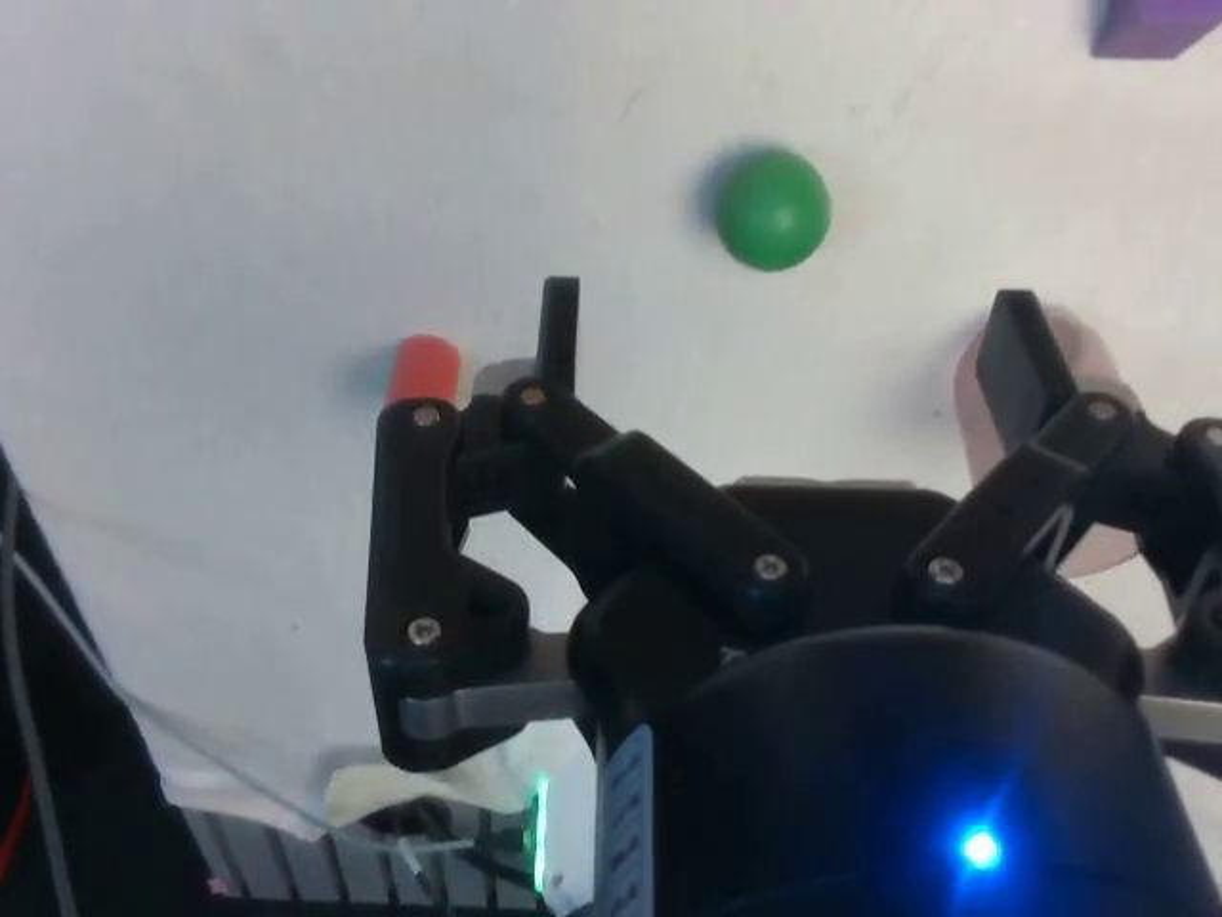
Looking at this photo, which side of the green ball holds the block @ (x=1121, y=37), right or left? Answer: right
To spot the block @ (x=1121, y=37) near the beginning of an edge-to-edge sweep of the photo, should the sweep begin at the left or right edge? Answer: right
